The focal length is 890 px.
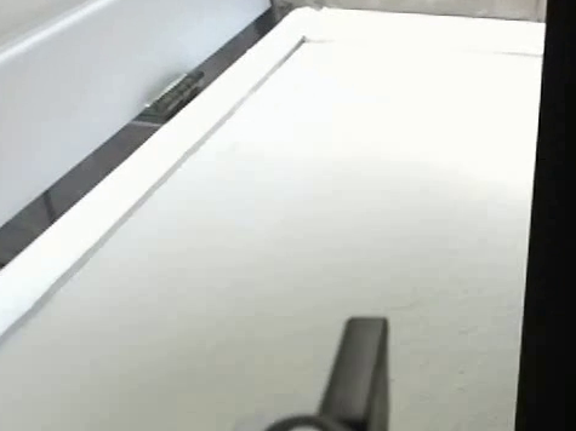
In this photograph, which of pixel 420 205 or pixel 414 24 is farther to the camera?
pixel 414 24

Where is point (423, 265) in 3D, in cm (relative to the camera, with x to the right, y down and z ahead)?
(10.0, 3.7, 64.8)

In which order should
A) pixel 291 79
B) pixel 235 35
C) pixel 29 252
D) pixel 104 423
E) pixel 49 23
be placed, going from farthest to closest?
pixel 235 35
pixel 291 79
pixel 49 23
pixel 29 252
pixel 104 423

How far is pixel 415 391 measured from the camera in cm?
53.5

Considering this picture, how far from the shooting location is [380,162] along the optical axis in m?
0.785

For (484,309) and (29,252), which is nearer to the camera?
(484,309)

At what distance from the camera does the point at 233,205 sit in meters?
0.743

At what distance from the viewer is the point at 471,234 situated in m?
0.680

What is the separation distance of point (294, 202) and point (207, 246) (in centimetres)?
8.6

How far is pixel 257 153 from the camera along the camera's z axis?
2.686ft

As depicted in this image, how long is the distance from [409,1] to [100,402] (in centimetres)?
69.5

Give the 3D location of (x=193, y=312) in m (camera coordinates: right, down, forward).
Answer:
(-0.062, 0.067, 0.623)

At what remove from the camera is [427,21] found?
1.053 metres

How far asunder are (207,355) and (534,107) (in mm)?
461

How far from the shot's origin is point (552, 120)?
38.0 centimetres

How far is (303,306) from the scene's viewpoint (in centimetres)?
62.1

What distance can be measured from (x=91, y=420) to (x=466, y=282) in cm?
26.3

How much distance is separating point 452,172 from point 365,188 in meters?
0.080

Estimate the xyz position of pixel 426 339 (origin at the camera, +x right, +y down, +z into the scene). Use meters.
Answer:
(0.091, 0.082, 0.577)

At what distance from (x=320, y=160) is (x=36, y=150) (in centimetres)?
22.7

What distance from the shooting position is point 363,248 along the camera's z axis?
0.673m

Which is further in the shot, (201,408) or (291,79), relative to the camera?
(291,79)

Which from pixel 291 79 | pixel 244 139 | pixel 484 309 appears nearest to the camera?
pixel 484 309
